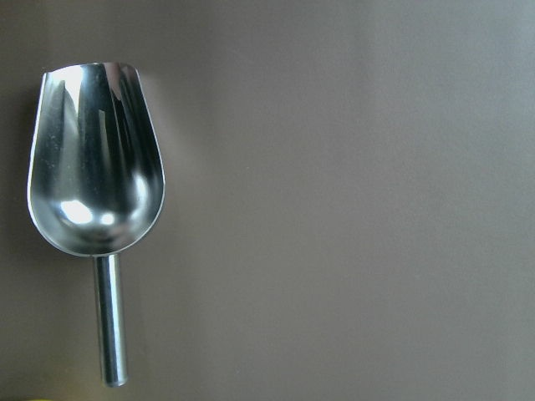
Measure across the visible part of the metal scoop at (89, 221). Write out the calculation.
Real size ≈ 8.4 cm
Opposite edges: (31, 216), (149, 228)
Size in pixels = √((149 − 31)² + (228 − 216)²) = 119 px
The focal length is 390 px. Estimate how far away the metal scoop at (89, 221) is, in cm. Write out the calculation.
Distance from the camera = focal length × real size / size in pixels = 390 × 8.4 / 119 = 27.5 cm
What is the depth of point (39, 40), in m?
0.302
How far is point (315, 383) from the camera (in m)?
0.346
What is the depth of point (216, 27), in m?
0.306
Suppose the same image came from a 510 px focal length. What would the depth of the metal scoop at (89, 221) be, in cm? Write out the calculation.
Distance from the camera = focal length × real size / size in pixels = 510 × 8.4 / 119 = 36.0 cm
